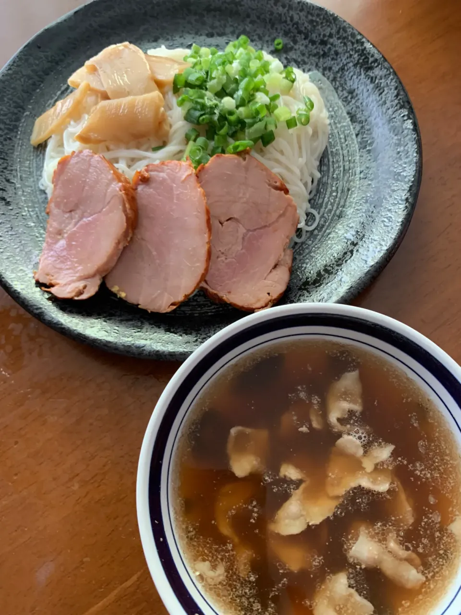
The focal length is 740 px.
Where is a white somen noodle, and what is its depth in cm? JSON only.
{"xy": [276, 155], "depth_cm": 44.0}
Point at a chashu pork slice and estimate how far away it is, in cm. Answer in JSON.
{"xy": [248, 232], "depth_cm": 40.6}
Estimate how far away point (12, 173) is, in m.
0.425
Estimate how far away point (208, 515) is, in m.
0.311
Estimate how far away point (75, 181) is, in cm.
40.3
